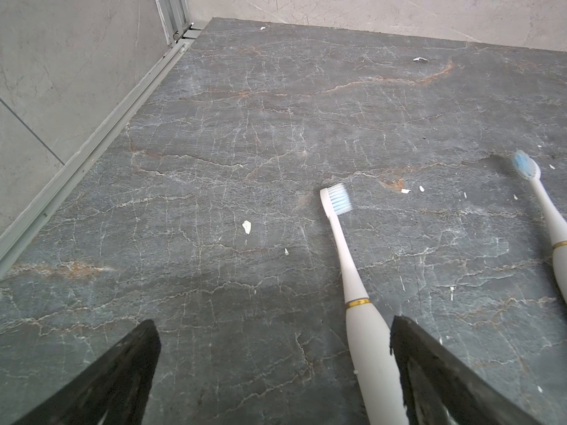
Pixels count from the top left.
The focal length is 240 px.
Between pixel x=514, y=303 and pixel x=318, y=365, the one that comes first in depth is pixel x=318, y=365.
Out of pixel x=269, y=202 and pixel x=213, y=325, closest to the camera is pixel x=213, y=325.
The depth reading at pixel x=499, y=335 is 0.14 metres.
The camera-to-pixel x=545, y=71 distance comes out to 0.29 metres.
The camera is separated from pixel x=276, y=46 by 0.32 metres.
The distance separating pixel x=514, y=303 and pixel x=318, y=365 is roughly 0.13 metres.
